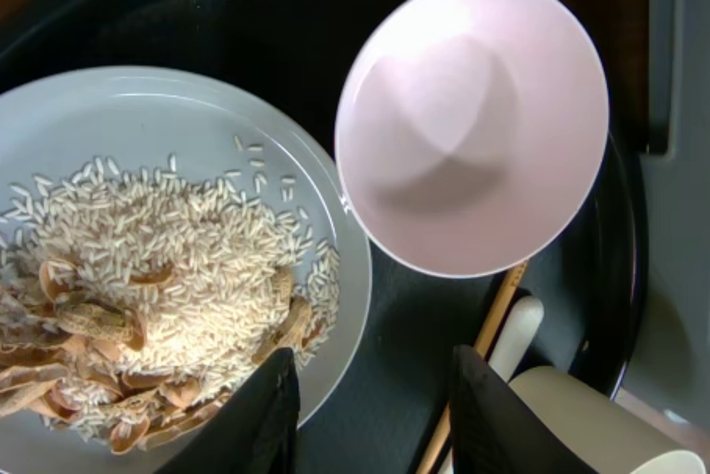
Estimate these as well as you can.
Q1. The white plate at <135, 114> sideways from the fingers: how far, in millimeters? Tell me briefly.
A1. 96 millimeters left, more or less.

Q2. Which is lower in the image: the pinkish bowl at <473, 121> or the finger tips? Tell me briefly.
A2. The finger tips are lower in the image.

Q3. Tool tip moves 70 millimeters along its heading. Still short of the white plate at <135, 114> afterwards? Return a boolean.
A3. true

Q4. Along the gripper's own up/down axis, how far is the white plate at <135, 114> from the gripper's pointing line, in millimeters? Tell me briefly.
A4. Should be 11 millimeters up.

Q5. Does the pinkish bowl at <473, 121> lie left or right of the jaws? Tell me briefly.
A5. Going by the photo, right.

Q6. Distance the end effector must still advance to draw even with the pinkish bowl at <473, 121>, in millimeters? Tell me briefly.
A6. Approx. 168 millimeters.

